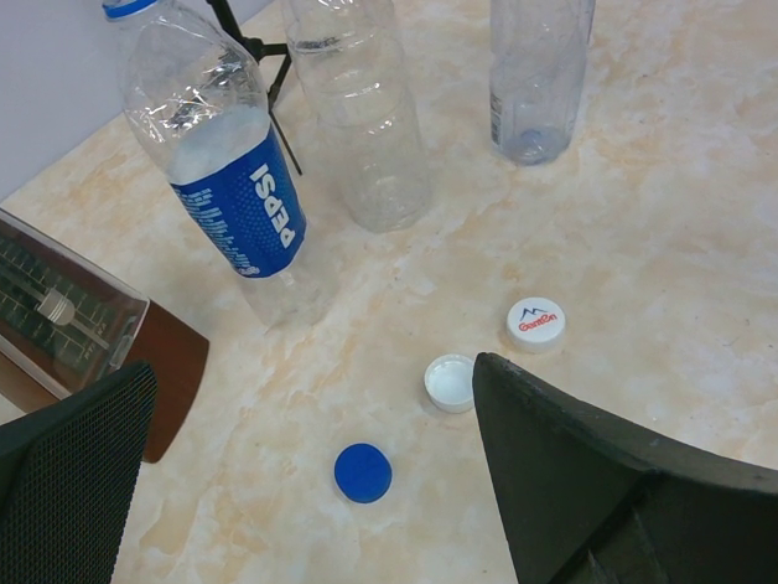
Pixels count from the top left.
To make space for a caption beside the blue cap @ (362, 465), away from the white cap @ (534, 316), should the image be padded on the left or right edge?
left

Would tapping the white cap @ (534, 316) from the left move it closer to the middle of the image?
no

